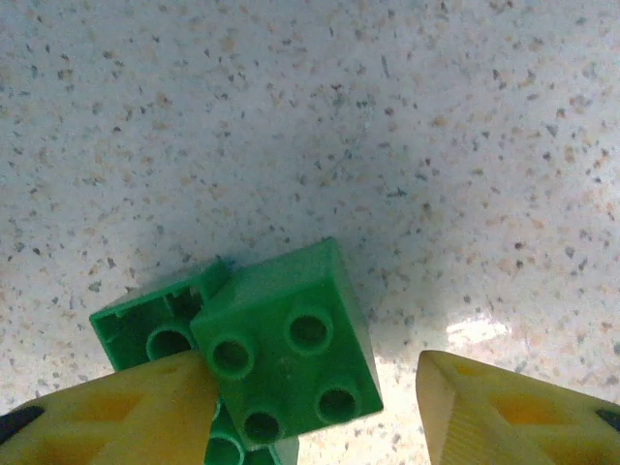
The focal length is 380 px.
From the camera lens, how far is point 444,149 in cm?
10.4

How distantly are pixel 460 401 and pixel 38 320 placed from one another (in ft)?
0.42

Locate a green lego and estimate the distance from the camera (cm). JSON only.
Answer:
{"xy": [291, 349], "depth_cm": 7.7}

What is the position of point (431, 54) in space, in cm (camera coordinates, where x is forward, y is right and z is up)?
(10.0, 3.2, 4.7)

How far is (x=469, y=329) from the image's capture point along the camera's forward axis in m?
0.11

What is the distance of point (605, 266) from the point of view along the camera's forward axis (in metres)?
0.11

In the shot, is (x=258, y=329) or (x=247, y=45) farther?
(x=247, y=45)

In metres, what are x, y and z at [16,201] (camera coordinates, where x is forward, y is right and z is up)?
(0.115, -0.090, 0.009)

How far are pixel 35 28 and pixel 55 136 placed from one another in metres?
0.03

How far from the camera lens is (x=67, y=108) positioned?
10.9cm

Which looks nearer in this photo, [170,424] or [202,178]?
[170,424]

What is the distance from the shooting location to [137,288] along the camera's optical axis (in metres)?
0.12

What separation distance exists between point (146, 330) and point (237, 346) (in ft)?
0.12

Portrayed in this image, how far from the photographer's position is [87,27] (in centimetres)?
10.5

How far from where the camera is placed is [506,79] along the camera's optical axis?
100mm

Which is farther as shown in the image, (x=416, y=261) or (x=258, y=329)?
(x=416, y=261)

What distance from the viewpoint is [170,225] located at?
0.370 ft

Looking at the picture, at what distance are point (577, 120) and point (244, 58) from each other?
92 millimetres
